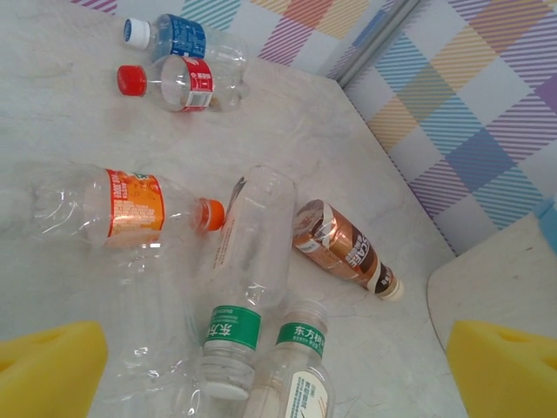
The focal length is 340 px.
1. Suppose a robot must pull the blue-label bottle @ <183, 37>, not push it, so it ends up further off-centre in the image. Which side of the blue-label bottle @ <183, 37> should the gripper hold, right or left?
left
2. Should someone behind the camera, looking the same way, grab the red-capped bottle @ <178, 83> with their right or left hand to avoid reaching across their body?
left
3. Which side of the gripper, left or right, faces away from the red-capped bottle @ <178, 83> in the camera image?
right
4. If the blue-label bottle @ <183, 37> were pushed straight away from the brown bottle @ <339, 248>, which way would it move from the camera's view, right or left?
left
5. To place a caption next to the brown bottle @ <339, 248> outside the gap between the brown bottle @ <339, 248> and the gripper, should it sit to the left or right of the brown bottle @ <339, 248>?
right
